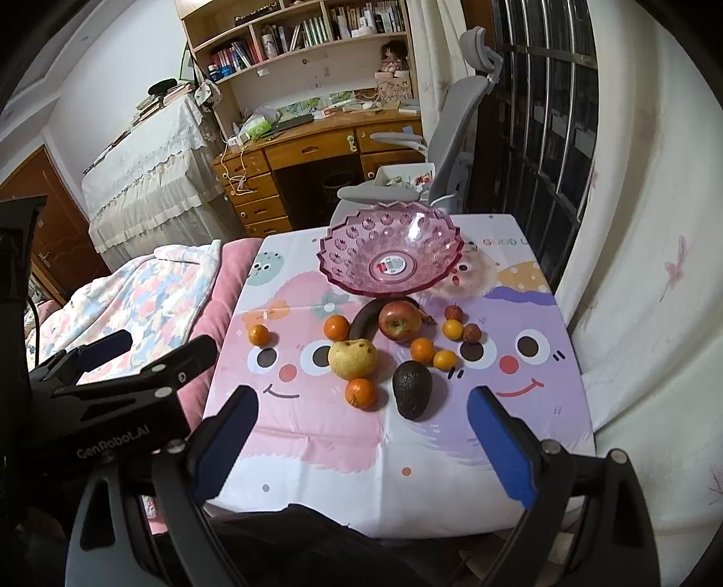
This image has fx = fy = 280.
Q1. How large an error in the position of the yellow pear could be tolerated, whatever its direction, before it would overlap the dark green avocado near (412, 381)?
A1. 0.03 metres.

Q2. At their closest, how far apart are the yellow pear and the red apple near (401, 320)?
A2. 0.03 metres.

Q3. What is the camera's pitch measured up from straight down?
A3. 42 degrees.

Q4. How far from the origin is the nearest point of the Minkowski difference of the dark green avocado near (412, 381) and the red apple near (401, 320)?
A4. 0.05 metres.

